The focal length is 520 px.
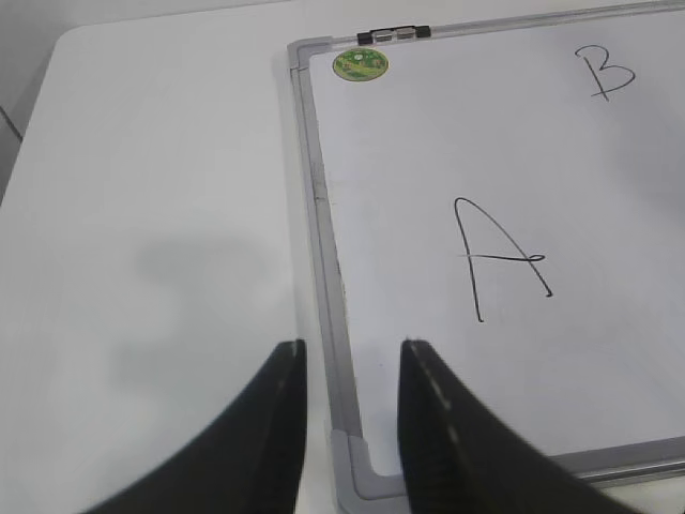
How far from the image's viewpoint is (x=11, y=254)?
399 mm

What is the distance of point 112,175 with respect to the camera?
448 mm

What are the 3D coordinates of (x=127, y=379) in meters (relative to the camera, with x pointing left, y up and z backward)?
(0.134, -0.087, -0.330)

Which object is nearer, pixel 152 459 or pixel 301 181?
pixel 152 459

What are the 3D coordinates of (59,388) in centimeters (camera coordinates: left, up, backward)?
(17.5, -9.2, -32.9)

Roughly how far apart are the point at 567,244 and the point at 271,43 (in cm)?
37.1

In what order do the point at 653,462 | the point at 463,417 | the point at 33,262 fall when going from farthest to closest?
the point at 33,262, the point at 653,462, the point at 463,417

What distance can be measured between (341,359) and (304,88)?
286 millimetres

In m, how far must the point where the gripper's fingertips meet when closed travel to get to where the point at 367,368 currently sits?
0.207

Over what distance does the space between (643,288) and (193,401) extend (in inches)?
11.64

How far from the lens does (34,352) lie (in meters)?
0.345

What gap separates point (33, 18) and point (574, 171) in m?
0.578

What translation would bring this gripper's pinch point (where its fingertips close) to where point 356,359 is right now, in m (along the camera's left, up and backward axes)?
(-0.006, -0.039, -0.206)

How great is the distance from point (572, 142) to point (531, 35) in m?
0.163

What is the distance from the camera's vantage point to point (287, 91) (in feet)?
1.675

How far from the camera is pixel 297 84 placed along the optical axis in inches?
20.19

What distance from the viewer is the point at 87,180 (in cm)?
44.6

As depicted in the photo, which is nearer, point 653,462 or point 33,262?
point 653,462

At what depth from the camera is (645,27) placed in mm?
538

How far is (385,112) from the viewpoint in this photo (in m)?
0.476

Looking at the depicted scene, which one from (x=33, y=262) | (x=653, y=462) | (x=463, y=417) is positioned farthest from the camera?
(x=33, y=262)

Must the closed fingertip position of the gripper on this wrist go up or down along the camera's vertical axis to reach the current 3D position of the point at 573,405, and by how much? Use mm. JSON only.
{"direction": "down", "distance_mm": 59}

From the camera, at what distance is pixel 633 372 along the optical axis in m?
0.312

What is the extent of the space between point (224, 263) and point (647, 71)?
0.422m

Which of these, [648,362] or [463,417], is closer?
[463,417]

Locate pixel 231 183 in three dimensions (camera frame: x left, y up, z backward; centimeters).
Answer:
(9.2, 4.6, -43.6)

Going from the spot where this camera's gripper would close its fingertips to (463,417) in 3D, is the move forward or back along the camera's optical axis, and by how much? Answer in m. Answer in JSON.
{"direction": "back", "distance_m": 0.035}
